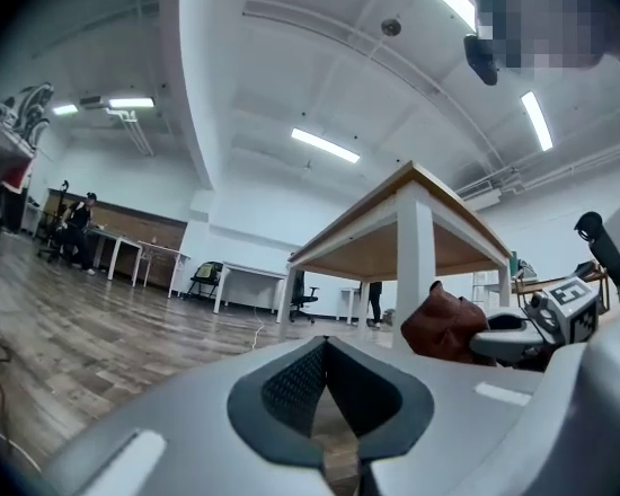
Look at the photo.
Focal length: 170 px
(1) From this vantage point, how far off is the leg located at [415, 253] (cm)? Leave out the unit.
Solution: 25
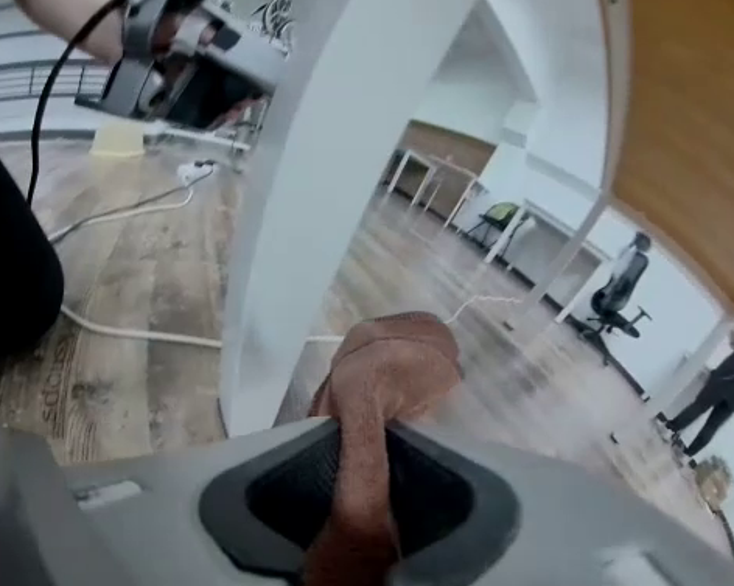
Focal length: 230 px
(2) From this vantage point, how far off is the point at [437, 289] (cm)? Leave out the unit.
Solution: 89
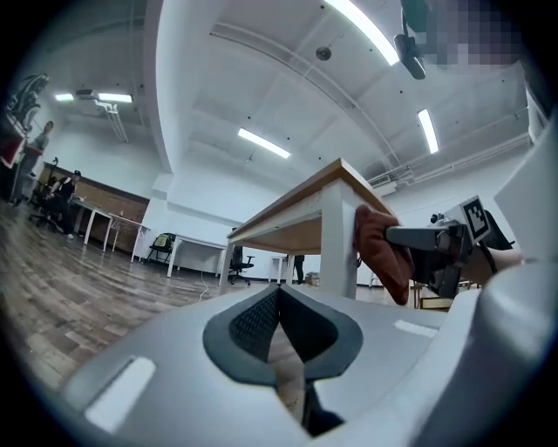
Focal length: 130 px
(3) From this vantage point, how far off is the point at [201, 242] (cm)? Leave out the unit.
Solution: 211
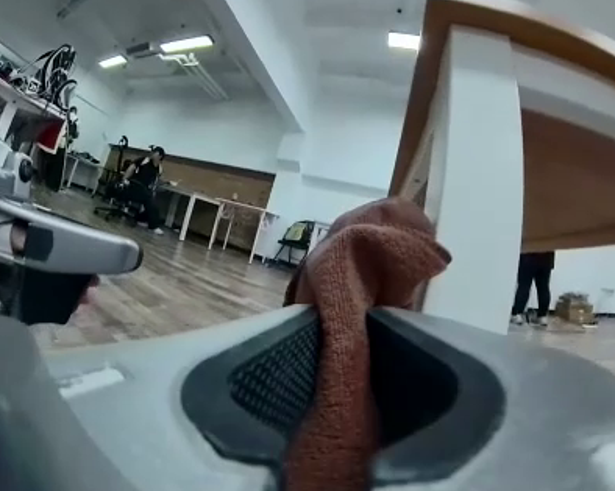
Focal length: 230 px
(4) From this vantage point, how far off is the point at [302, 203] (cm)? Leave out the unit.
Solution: 366
